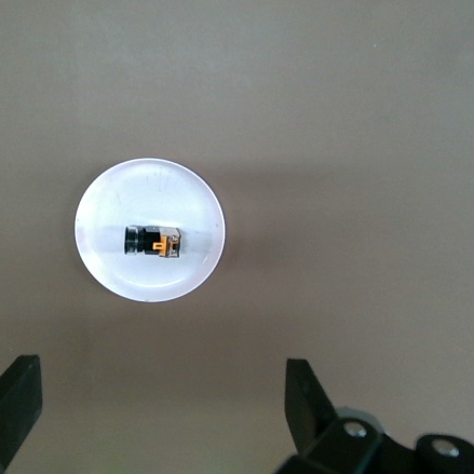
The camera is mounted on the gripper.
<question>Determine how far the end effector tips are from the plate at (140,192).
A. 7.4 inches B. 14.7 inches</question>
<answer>B</answer>
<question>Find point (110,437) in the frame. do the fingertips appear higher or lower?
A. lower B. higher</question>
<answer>B</answer>
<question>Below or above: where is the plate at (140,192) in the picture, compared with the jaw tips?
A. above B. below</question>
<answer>A</answer>
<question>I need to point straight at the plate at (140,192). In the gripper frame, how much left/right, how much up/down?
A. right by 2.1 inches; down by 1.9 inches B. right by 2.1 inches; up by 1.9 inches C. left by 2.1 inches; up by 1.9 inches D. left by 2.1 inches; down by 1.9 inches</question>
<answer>C</answer>
